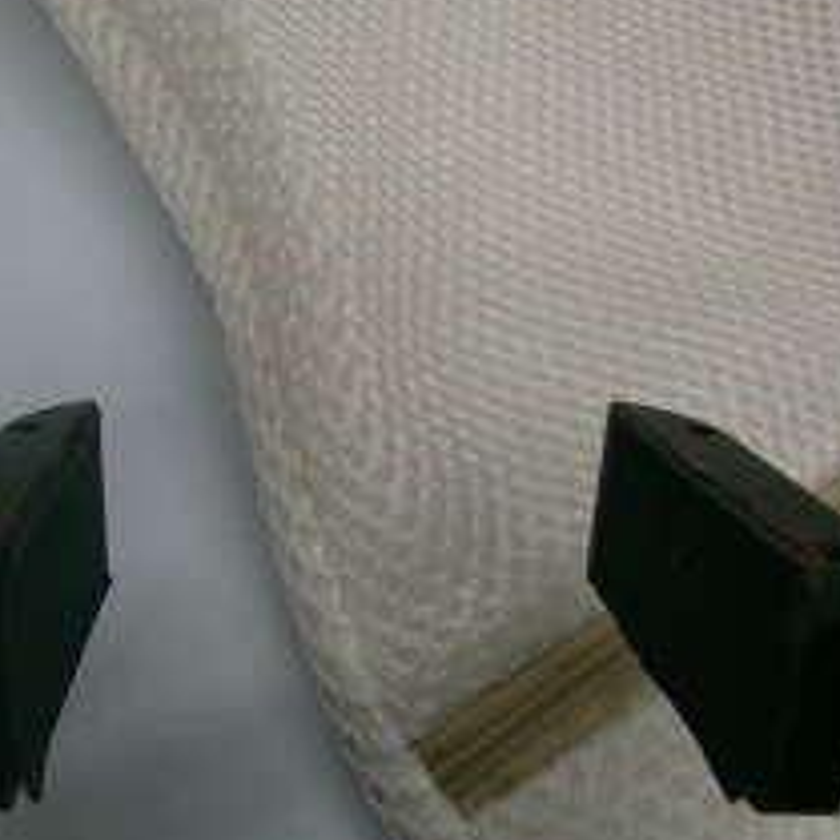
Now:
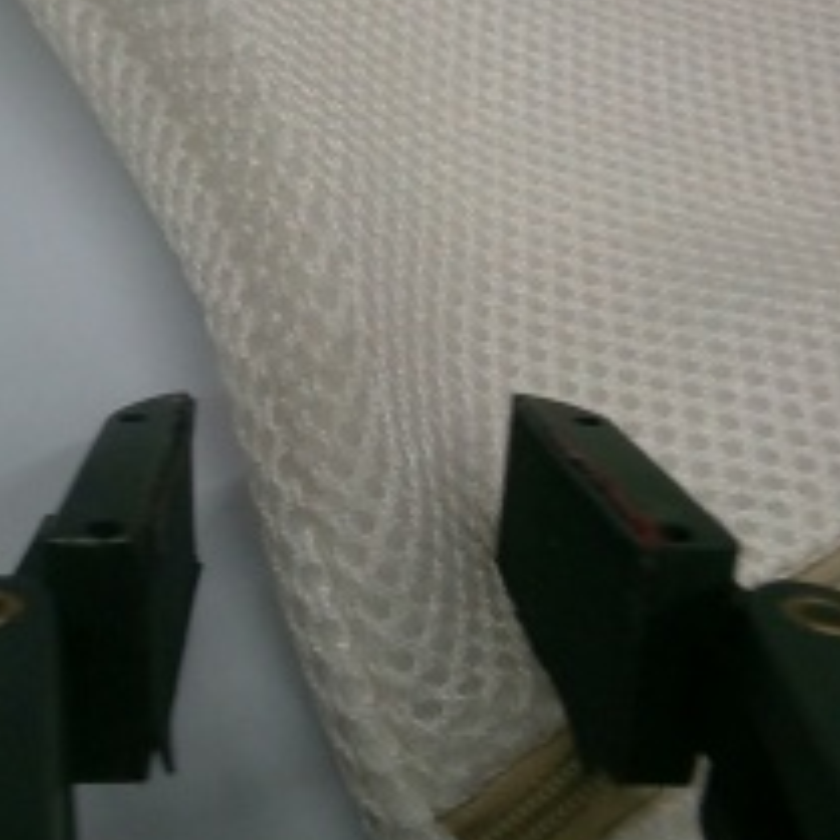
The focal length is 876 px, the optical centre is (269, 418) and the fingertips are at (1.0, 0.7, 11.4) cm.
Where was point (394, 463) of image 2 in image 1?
[382, 436]
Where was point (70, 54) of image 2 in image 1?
[91, 57]
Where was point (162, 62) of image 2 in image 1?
[179, 70]
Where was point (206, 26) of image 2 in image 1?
[221, 39]
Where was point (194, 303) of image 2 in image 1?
[205, 291]
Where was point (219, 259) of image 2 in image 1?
[228, 251]
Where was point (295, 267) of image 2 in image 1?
[292, 261]
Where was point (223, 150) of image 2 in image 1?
[233, 153]
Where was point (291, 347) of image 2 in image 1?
[286, 333]
